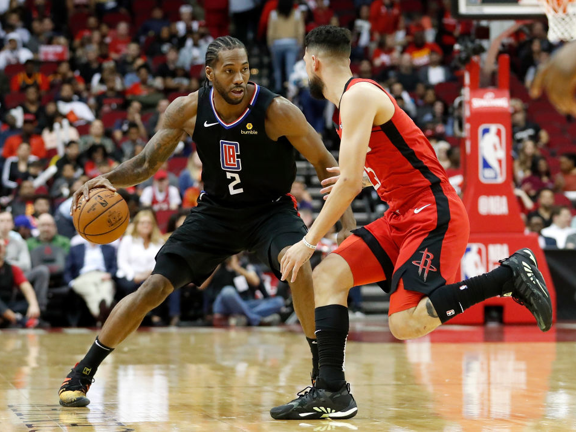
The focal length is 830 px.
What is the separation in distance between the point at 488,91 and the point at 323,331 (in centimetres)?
631

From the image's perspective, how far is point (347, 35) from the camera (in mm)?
4412

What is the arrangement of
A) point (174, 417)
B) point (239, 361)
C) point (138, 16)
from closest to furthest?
point (174, 417) < point (239, 361) < point (138, 16)

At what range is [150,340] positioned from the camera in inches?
319

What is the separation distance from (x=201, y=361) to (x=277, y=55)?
8921 millimetres

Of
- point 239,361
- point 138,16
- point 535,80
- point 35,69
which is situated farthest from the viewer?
point 138,16

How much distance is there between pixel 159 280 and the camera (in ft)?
15.6

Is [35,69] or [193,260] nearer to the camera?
[193,260]

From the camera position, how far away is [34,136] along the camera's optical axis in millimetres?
13272

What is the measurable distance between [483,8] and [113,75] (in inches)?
315

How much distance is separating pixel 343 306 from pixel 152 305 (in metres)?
1.16

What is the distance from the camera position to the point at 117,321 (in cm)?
475

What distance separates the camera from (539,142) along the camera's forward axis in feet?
46.8

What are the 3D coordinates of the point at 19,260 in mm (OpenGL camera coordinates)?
(-3275, -546, -10066)

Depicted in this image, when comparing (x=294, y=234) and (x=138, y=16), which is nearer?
(x=294, y=234)

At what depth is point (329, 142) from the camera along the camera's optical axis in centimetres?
1380

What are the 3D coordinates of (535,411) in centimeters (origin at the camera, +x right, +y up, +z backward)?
(130, -103, -434)

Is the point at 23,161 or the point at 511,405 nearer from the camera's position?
the point at 511,405

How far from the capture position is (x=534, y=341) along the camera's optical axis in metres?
7.90

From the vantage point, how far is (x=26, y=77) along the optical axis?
49.1 ft

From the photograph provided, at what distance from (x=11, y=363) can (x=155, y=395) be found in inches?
78.3

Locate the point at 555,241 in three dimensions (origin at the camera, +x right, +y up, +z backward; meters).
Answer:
(3.63, -0.35, -11.27)

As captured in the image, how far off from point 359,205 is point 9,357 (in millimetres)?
7248
